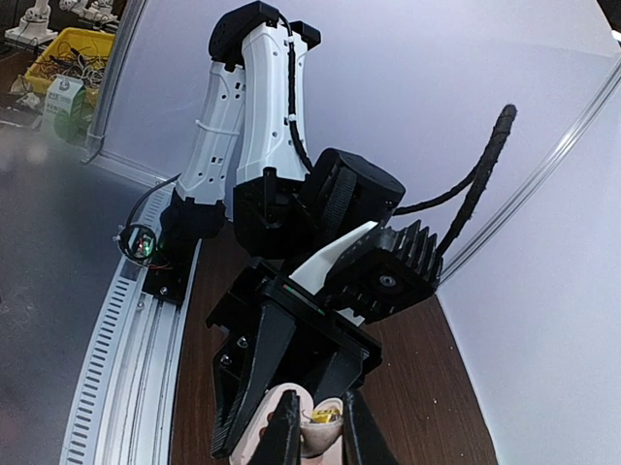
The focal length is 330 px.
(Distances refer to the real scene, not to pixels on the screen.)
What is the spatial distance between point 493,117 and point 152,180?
778 mm

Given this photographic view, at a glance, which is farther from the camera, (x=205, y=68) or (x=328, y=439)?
(x=205, y=68)

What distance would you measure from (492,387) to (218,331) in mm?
680

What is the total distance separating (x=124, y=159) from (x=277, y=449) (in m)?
0.72

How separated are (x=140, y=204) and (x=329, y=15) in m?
0.50

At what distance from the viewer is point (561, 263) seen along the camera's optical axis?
650mm

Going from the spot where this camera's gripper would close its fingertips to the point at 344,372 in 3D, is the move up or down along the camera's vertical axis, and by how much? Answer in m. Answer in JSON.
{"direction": "down", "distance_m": 0.019}

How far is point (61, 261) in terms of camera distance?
1.308 feet

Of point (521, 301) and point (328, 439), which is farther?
point (521, 301)

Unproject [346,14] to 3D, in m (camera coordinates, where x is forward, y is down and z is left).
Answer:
(0.498, -0.386, -0.056)

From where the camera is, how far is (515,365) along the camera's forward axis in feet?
2.17

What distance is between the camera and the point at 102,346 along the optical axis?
35.8 cm

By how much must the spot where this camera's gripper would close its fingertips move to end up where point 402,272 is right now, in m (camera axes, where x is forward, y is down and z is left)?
(0.036, -0.038, -0.033)

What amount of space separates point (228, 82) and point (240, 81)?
0.61 inches

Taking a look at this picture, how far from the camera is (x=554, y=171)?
0.74m

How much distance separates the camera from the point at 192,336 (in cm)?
45.3

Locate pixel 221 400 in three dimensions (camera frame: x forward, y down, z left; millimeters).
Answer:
(147, 86, 47)

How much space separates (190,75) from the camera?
21.26 inches

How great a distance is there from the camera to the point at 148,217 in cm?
57.0

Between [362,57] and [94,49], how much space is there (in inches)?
30.67

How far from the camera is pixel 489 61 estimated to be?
0.57 metres

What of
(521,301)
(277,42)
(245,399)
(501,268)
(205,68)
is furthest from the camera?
(501,268)

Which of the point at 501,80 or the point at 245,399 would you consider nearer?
the point at 245,399

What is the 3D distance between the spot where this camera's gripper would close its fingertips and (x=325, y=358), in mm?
77

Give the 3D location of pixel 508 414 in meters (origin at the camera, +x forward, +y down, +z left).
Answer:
(0.615, 0.445, -0.469)

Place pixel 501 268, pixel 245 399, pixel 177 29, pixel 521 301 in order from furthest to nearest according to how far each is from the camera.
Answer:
pixel 501 268 → pixel 521 301 → pixel 177 29 → pixel 245 399

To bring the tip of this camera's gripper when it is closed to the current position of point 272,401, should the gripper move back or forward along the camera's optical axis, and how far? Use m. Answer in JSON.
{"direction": "forward", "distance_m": 0.032}
